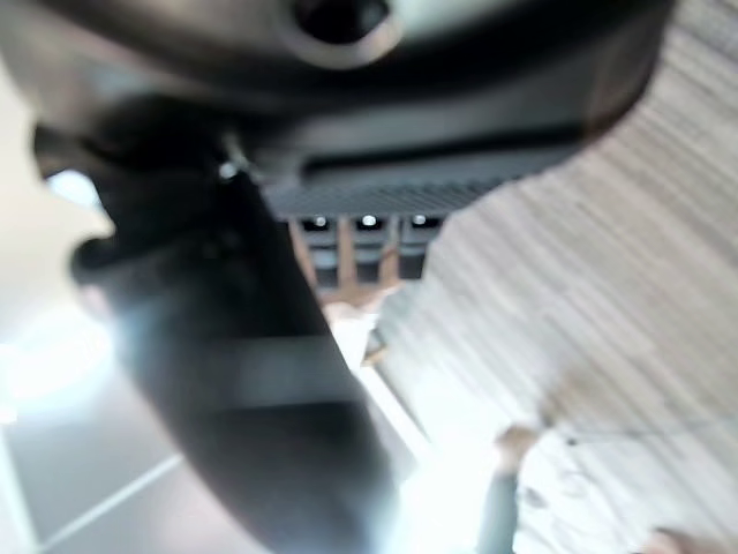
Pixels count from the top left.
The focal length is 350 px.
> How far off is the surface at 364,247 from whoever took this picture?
Roughly 14.4 centimetres from the viewpoint.
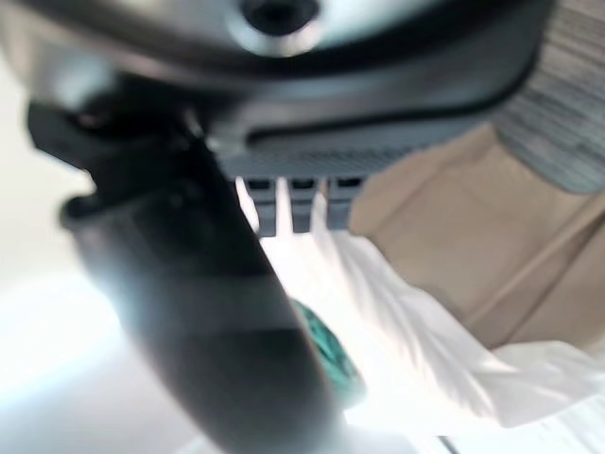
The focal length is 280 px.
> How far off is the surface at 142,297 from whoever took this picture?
Roughly 6.2 centimetres from the viewpoint.
